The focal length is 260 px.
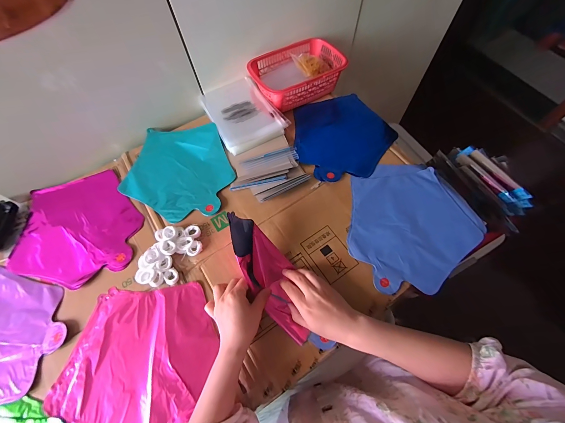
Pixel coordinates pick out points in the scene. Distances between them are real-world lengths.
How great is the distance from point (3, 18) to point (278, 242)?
521mm

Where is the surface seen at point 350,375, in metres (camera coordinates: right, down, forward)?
(0.128, 0.307, 0.480)

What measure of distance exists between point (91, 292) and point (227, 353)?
0.933 feet

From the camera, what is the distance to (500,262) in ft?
5.738

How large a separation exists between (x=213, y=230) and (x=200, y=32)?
0.443 meters

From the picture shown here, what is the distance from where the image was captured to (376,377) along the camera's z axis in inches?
17.27

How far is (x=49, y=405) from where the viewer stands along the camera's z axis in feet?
1.241

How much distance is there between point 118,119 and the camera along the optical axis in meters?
0.679

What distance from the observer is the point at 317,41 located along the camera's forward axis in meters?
0.642

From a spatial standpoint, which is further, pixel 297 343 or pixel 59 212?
pixel 59 212

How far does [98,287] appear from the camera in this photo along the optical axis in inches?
17.87

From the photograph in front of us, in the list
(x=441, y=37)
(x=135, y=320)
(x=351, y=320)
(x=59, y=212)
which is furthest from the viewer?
(x=441, y=37)

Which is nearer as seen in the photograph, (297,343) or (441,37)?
(297,343)

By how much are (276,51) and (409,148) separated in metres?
0.721

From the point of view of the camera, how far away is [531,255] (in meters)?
1.588

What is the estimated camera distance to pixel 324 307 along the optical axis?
39.1cm

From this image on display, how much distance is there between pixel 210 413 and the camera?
313 mm

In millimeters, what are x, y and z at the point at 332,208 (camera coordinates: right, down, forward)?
(99, -7, 507)

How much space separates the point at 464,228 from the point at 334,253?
258mm

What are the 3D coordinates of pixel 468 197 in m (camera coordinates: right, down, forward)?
(0.456, -0.035, 0.628)

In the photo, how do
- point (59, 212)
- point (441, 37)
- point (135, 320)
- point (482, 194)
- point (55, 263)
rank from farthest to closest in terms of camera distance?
point (441, 37), point (482, 194), point (59, 212), point (55, 263), point (135, 320)

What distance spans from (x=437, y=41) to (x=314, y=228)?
108.5cm

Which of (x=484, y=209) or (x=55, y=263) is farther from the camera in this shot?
(x=484, y=209)
